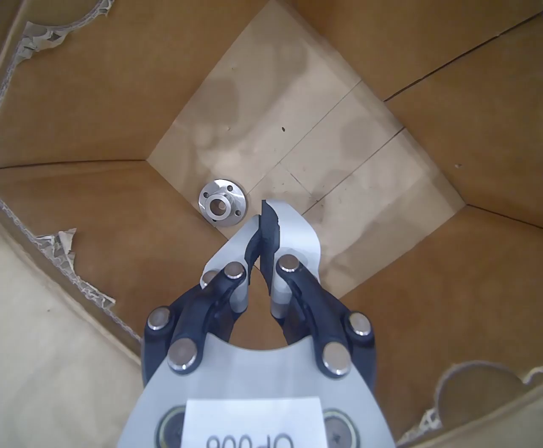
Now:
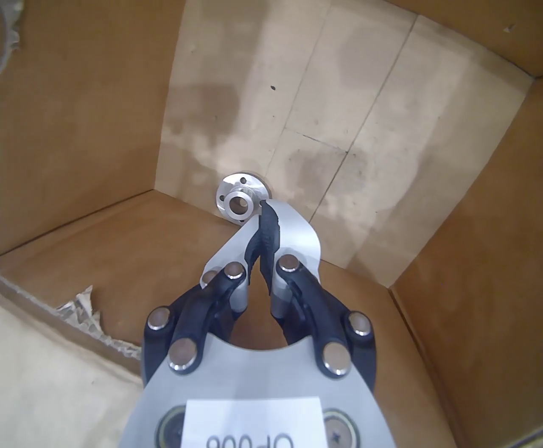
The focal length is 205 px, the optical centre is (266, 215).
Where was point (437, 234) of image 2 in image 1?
[359, 287]
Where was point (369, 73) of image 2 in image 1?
[354, 152]
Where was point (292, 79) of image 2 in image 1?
[300, 130]
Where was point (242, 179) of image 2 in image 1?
[230, 186]
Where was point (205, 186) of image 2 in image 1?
[195, 178]
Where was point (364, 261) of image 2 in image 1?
hidden
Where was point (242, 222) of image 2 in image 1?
[215, 222]
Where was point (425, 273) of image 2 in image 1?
hidden
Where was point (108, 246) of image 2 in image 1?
[94, 199]
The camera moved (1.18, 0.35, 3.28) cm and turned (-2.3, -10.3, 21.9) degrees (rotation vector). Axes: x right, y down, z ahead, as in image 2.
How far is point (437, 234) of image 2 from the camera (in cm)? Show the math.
Same point in image 1: (359, 287)
Lens distortion: too large to triangulate
Estimated depth ≈ 18.9 cm
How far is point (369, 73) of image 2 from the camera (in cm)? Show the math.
Same point in image 1: (354, 152)
Lens distortion: too large to triangulate
Estimated depth ≈ 15.6 cm
